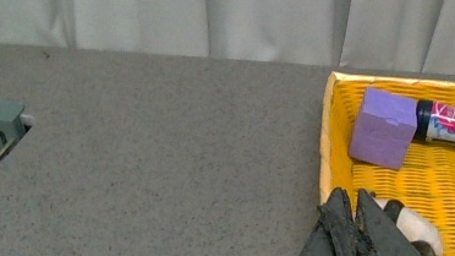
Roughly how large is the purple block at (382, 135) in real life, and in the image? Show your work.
Real size ≈ 7.8 cm
Endpoints: (375, 163), (394, 94)
Size in pixels = √((394 - 375)² + (163 - 94)²) = 72 px
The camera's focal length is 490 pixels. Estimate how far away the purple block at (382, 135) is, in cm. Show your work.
Distance from the camera = focal length × real size / size in pixels = 490 × 7.8 / 72 = 53.1 cm
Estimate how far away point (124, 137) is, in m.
0.57
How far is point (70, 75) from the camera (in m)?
0.69
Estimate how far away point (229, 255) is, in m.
0.44
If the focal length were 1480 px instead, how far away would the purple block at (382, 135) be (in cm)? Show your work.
Distance from the camera = focal length × real size / size in pixels = 1480 × 7.8 / 72 = 160.3 cm
